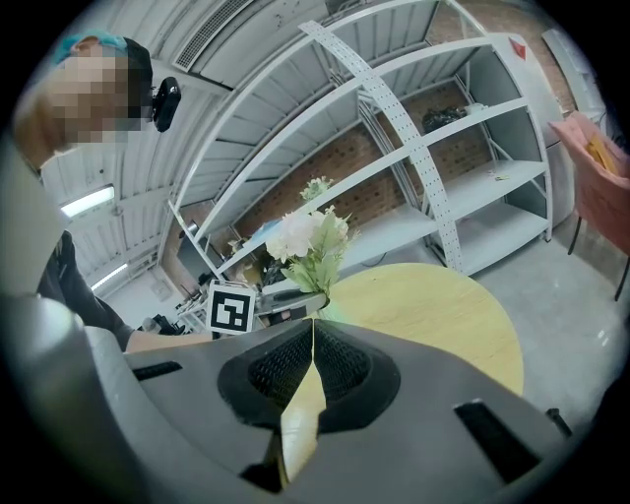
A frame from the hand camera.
- more distant: the spot at pixel <268, 149> or the spot at pixel <177, 253>: The spot at pixel <177, 253>.
- farther item, the spot at pixel <407, 251> vs the spot at pixel <323, 128>: The spot at pixel <407, 251>.
- lens-to-spot at pixel <405, 299> distance: 31 centimeters.
- the spot at pixel <269, 141> distance from viewpoint: 131 centimeters.
- the spot at pixel <424, 180> camera range: 60 centimeters.
- the spot at pixel <269, 141> to the spot at pixel <407, 251> straight line: 177 centimeters.
- 3D dist the spot at pixel <268, 149> to the spot at pixel <177, 253>: 244 centimeters.
